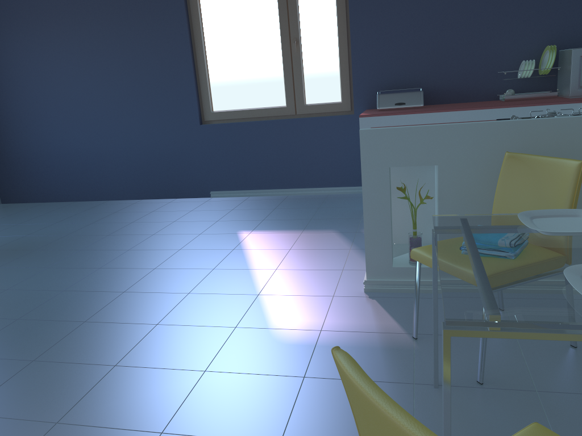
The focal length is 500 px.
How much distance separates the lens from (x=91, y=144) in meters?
5.14

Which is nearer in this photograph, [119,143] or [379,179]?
[379,179]

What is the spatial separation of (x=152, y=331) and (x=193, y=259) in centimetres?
96

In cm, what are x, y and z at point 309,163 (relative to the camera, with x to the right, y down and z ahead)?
(17, -51, 467)

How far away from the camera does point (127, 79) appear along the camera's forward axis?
15.9 feet

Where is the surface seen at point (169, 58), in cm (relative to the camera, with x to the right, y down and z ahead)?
(-114, -149, 470)

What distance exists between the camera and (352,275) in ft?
8.98

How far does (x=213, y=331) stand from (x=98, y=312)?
2.28ft

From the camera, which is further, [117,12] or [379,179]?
[117,12]

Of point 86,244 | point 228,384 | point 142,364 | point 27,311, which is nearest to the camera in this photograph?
point 228,384

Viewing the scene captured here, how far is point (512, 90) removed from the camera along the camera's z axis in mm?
4003

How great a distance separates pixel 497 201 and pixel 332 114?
2732 millimetres

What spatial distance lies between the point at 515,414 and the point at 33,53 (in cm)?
525

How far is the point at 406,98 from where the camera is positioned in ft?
13.2

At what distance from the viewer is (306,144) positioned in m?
4.63

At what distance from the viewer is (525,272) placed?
111cm

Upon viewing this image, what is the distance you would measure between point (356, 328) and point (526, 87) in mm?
2953

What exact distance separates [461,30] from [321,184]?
1740 millimetres

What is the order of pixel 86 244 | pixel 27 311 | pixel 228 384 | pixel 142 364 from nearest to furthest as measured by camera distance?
pixel 228 384
pixel 142 364
pixel 27 311
pixel 86 244

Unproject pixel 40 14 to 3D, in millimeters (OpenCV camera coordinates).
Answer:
(-2423, -1972, 4878)

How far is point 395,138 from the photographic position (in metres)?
2.28

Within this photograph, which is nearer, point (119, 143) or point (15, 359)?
point (15, 359)

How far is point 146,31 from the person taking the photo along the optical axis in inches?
184
